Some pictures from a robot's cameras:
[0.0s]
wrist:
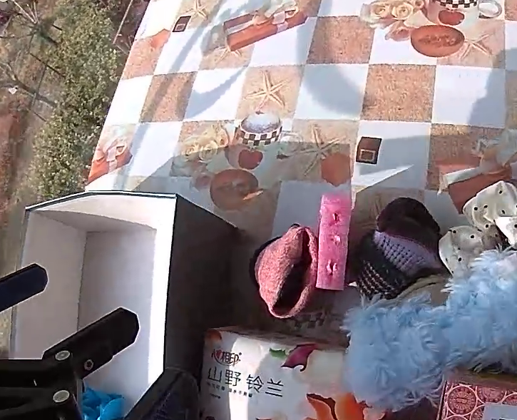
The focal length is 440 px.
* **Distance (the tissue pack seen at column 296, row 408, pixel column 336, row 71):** 30 cm
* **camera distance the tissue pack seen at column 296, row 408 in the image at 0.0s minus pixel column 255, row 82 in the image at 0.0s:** -17 cm
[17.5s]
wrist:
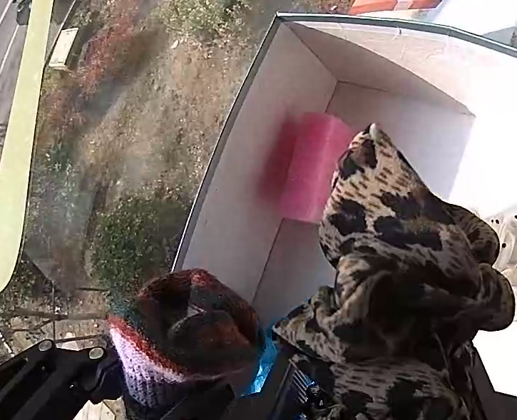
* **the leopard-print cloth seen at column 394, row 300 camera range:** 9 cm
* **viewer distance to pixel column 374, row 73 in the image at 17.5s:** 28 cm
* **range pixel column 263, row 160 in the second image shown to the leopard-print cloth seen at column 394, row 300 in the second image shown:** 20 cm
